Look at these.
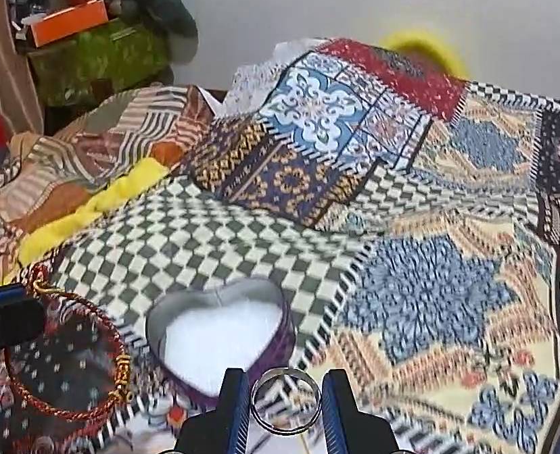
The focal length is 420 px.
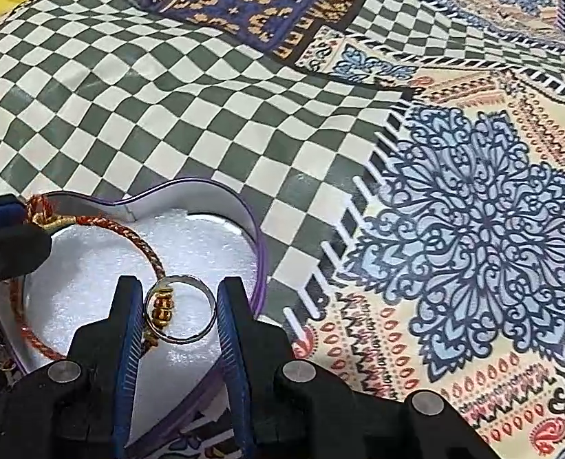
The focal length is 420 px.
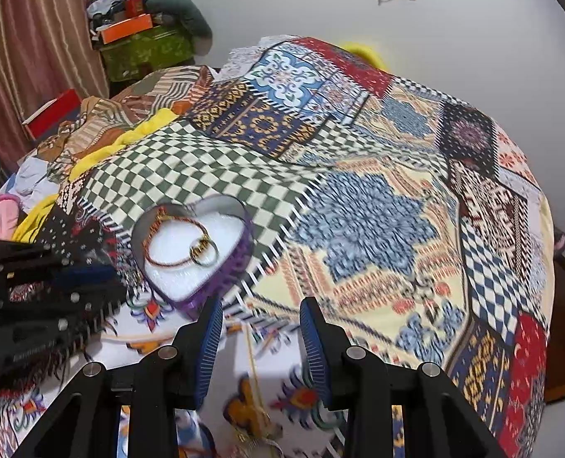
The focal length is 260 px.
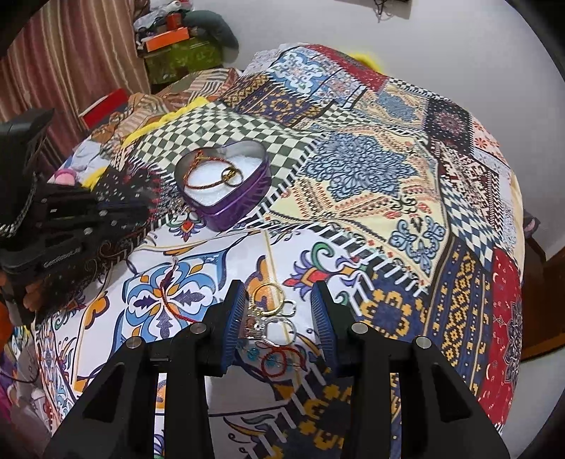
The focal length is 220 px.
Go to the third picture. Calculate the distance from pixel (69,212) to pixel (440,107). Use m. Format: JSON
{"answer_m": 0.77}
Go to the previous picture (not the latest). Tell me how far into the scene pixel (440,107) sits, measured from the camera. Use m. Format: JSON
{"answer_m": 0.49}
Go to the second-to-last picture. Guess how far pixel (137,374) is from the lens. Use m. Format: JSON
{"answer_m": 0.06}
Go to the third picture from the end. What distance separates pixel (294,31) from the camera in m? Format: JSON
{"answer_m": 0.26}
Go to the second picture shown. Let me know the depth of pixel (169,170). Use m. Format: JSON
{"answer_m": 0.18}
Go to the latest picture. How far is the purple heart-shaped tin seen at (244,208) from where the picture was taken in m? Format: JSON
{"answer_m": 0.20}
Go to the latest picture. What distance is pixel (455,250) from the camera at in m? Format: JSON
{"answer_m": 0.15}
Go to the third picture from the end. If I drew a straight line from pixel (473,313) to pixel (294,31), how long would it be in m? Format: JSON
{"answer_m": 0.21}
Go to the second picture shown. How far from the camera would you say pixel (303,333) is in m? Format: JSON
{"answer_m": 0.16}
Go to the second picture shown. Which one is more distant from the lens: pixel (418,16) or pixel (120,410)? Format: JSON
{"answer": "pixel (418,16)"}
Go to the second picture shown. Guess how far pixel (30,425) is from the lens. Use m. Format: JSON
{"answer_m": 0.06}
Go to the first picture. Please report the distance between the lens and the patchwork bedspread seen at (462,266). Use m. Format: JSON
{"answer_m": 0.32}
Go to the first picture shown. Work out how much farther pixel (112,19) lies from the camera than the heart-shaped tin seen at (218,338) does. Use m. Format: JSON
{"answer_m": 1.07}
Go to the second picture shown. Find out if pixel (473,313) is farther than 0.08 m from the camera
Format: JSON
{"answer": true}
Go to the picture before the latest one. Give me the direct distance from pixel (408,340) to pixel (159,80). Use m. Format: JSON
{"answer_m": 1.10}
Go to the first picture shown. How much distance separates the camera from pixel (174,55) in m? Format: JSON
{"answer_m": 1.70}
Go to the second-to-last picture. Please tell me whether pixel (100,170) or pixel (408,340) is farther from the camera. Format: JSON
{"answer": "pixel (100,170)"}
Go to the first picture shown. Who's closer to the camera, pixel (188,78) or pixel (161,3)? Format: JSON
{"answer": "pixel (161,3)"}
